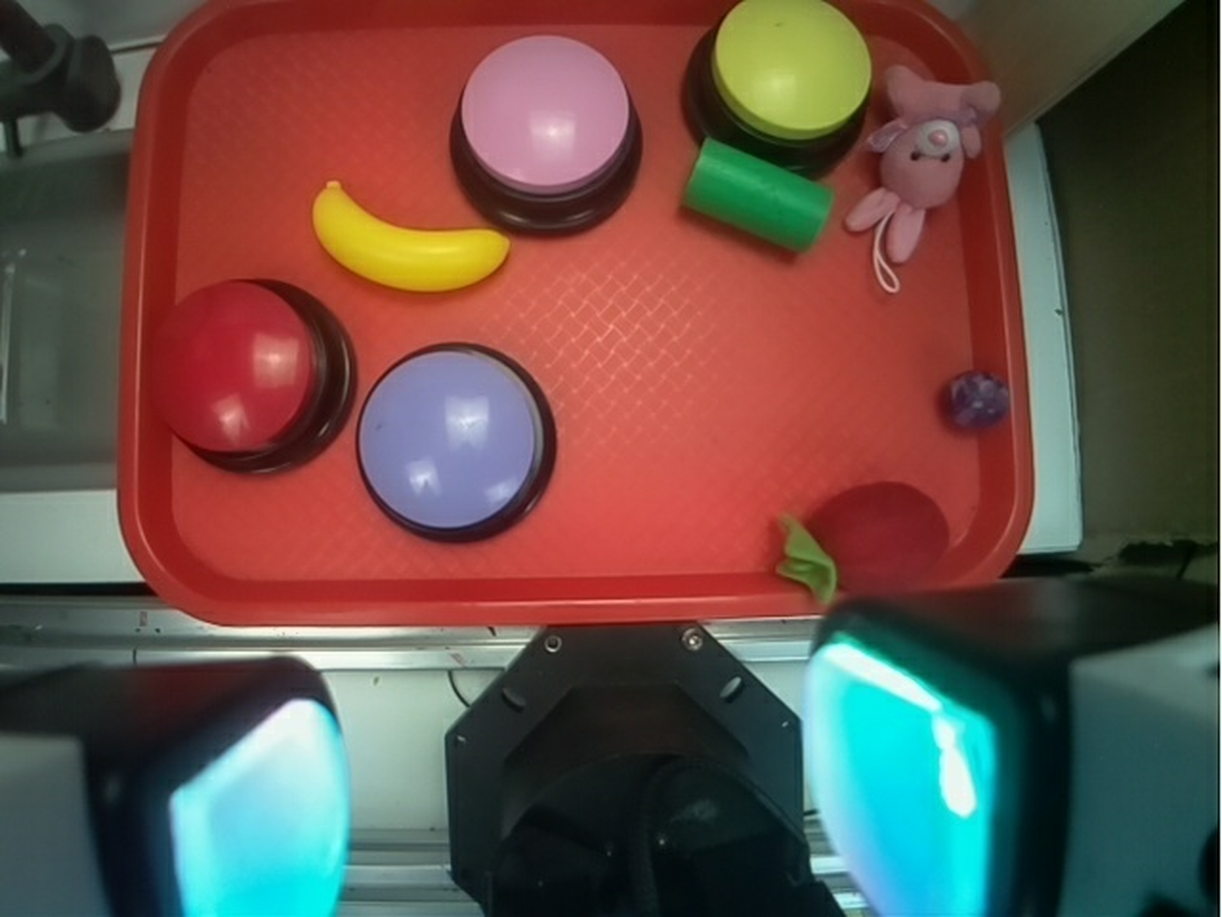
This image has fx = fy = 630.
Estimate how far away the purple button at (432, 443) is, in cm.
25.4
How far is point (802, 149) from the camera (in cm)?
27.5
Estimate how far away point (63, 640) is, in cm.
28.0
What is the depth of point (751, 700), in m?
0.272
